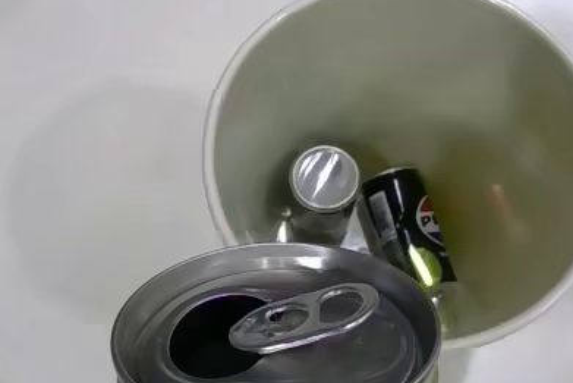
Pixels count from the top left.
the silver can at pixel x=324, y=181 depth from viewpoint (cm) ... 43.8
